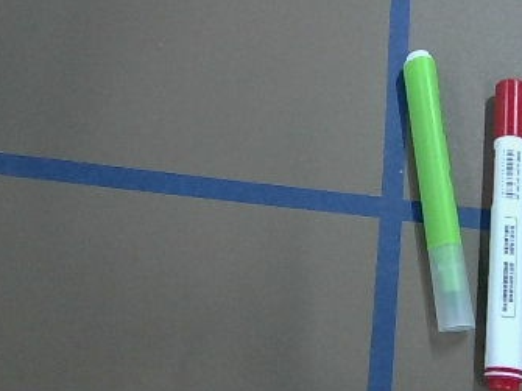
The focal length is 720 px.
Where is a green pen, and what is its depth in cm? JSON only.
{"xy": [452, 301], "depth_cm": 30.0}
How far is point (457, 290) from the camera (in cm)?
30.1
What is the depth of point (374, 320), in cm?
30.3
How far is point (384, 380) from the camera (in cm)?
29.4
